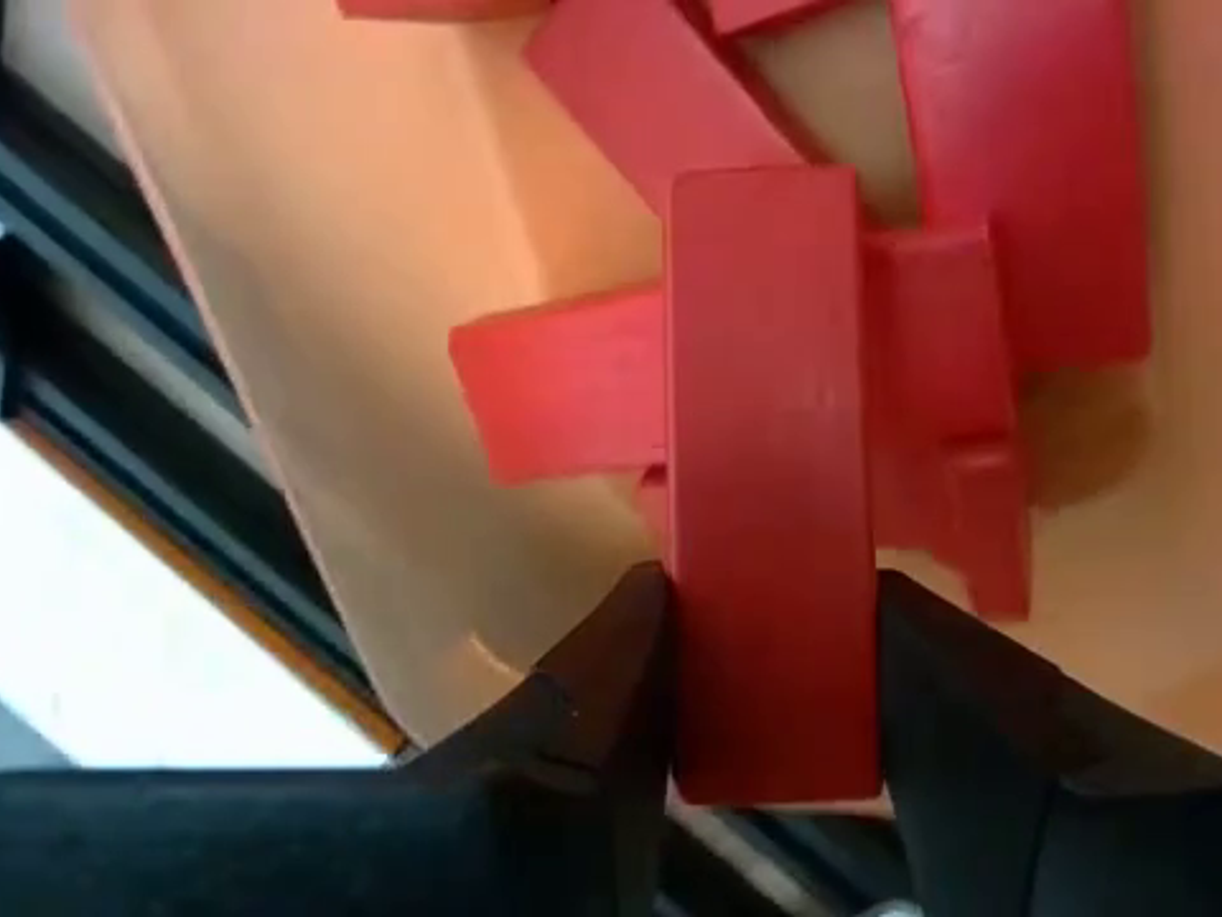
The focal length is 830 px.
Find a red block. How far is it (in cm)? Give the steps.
Position in the image: (770, 441)
Opposite edges: (762, 169), (778, 800)
Apparent size = √((778 - 762)² + (800 - 169)²) = 631 px
True size ≈ 7.1 cm
Distance from the camera = focal length · true size / apparent size = 830 · 7.1 / 631 = 9.3 cm
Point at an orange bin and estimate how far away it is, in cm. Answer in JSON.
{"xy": [390, 199], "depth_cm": 15.0}
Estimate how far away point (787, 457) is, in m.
0.091
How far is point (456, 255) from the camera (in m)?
0.159
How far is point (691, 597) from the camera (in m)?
0.091
